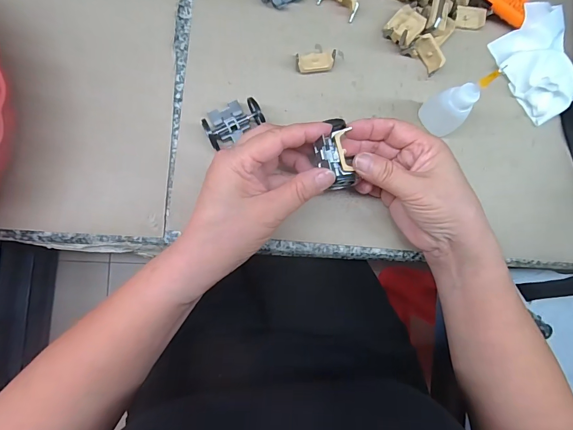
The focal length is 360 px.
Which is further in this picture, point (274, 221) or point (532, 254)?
point (532, 254)

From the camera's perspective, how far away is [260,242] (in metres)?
0.244

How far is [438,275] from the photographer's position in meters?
0.295

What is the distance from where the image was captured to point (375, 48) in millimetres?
327

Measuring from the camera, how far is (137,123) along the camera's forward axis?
30.4 centimetres

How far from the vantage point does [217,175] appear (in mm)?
235

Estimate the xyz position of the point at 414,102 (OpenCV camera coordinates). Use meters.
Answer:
(0.118, -0.104, 0.322)

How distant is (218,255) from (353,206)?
0.134 meters

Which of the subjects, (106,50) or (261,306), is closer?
(106,50)

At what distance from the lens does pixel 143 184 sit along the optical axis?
0.994 feet

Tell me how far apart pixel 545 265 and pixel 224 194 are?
0.307m

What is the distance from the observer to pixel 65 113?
0.297m

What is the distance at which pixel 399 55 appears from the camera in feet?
1.077

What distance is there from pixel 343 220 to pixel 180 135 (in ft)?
0.523

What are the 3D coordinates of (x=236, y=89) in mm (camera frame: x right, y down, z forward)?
(-43, -110, 317)

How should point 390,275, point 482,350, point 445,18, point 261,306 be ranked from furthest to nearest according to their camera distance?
point 390,275 → point 261,306 → point 445,18 → point 482,350

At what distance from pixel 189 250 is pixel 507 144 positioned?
1.003 ft

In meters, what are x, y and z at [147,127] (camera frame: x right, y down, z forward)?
(-0.115, -0.073, 0.305)

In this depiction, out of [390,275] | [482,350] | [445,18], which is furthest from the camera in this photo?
[390,275]

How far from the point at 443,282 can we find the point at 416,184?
3.75 inches

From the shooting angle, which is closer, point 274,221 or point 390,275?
point 274,221

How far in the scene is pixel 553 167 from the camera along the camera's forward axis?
13.01 inches

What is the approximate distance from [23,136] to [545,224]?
461 mm
